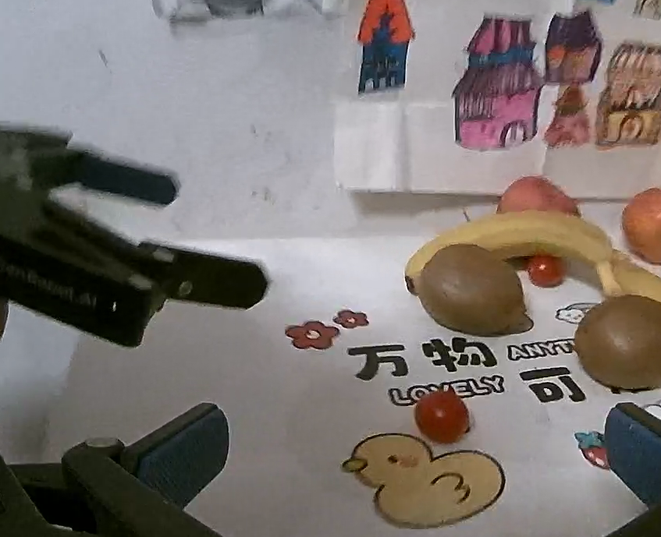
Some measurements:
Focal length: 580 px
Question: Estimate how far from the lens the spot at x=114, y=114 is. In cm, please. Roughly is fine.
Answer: 41 cm

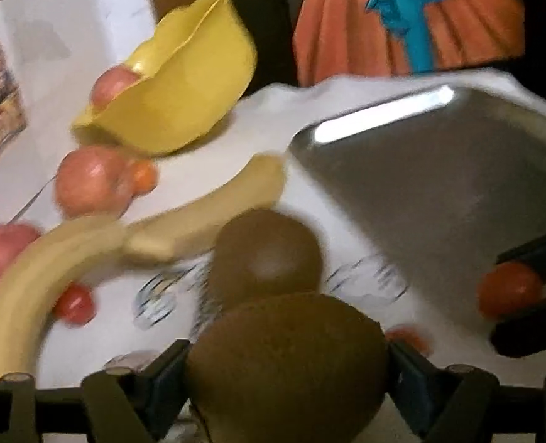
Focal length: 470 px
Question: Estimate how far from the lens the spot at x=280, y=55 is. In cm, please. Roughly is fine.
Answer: 85 cm

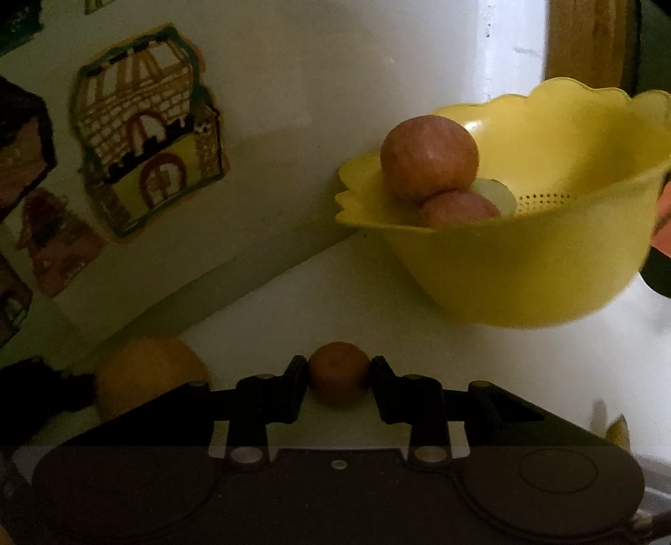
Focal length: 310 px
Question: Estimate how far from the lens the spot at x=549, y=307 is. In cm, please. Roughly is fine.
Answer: 11 cm

